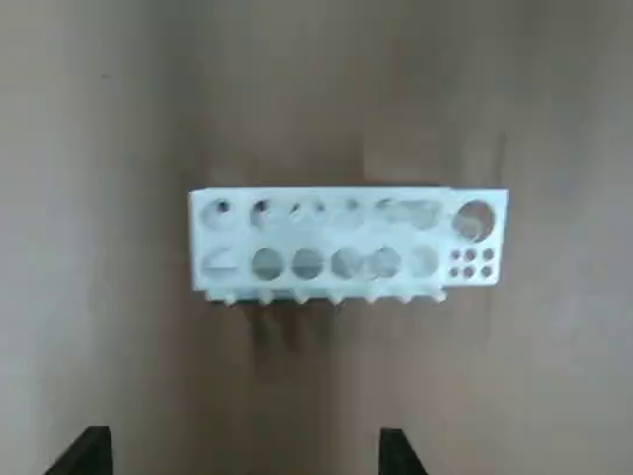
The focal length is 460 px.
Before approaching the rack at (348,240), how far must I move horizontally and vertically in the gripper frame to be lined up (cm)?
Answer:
Right: 5.7 cm and up: 6.2 cm.
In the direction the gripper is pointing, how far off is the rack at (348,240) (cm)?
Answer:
16.6 cm.
